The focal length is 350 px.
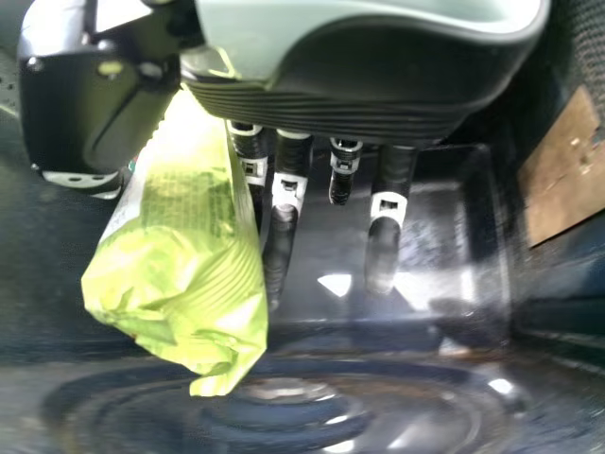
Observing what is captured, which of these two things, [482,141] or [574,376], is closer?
[574,376]

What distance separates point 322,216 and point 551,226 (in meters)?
0.216

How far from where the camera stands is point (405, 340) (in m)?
0.289

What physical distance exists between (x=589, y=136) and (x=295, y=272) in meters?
0.275

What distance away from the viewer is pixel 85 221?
23.2cm

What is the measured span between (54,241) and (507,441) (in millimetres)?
276

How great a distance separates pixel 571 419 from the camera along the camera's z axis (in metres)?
0.080

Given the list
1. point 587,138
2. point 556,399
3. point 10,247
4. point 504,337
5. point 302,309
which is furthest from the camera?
point 302,309

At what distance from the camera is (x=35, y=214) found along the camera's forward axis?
0.185 m

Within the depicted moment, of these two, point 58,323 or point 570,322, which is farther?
point 58,323

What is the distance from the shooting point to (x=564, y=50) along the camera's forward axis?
130 mm

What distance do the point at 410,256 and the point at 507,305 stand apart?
0.101 meters

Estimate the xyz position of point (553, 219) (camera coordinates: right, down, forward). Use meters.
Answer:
(0.139, 0.009, 0.173)

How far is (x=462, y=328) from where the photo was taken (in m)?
0.279

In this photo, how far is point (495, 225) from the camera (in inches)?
11.10

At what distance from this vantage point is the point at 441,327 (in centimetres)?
28.7

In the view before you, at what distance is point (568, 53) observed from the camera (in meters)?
0.127

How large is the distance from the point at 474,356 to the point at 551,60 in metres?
0.221

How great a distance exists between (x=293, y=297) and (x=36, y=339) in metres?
0.228

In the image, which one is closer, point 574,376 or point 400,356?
point 574,376

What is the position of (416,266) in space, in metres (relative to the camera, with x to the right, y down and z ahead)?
(0.094, 0.058, 0.313)

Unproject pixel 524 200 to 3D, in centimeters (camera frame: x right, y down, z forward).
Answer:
(14.8, -0.3, 21.9)

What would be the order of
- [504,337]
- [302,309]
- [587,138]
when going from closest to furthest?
1. [587,138]
2. [504,337]
3. [302,309]
